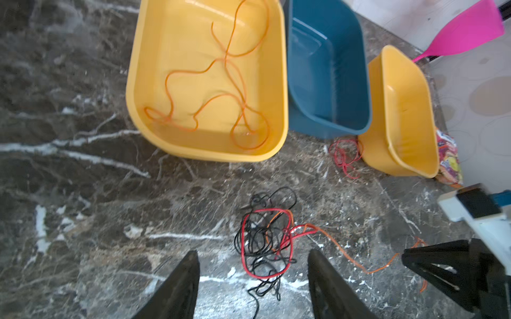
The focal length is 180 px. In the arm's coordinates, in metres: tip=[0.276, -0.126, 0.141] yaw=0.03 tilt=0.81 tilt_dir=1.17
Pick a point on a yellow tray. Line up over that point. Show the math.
Yellow tray: at (174, 43)
Going straight down, the gripper lands at: (205, 232)
Gap right in the picture ≈ -0.056 m
Gap up in the picture ≈ 0.229 m
Picture right, in the arm's axes = (cos(yaw), sin(yaw)) = (cos(0.03), sin(0.03)) = (1.000, 0.030)
Picture up, in the arm's axes = (-sin(yaw), cos(yaw)) = (-0.030, 1.000)
Move = gap right × picture right + gap up × picture up = -0.056 × (1.000, 0.030) + 0.229 × (-0.030, 1.000) = (-0.063, 0.227) m
New position = tip + move = (0.276, -0.126) + (-0.063, 0.227) = (0.213, 0.101) m
Length of the move = √((-0.063)² + 0.227²) = 0.236 m
Lined up before the move (within 0.02 m)? 0.236 ≥ 0.02, so no
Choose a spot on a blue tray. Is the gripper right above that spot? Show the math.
Blue tray: at (330, 112)
Going straight down, the gripper lands at: (205, 232)
Gap right in the picture ≈ 0.222 m
Gap up in the picture ≈ 0.191 m
Picture right, in the arm's axes = (cos(yaw), sin(yaw)) = (cos(0.03), sin(0.03)) = (1.000, 0.030)
Picture up, in the arm's axes = (-sin(yaw), cos(yaw)) = (-0.030, 1.000)
Move = gap right × picture right + gap up × picture up = 0.222 × (1.000, 0.030) + 0.191 × (-0.030, 1.000) = (0.216, 0.198) m
New position = tip + move = (0.276, -0.126) + (0.216, 0.198) = (0.492, 0.072) m
Length of the move = √(0.216² + 0.198²) = 0.293 m
Lined up (within 0.02 m)? 0.293 ≥ 0.02, so no
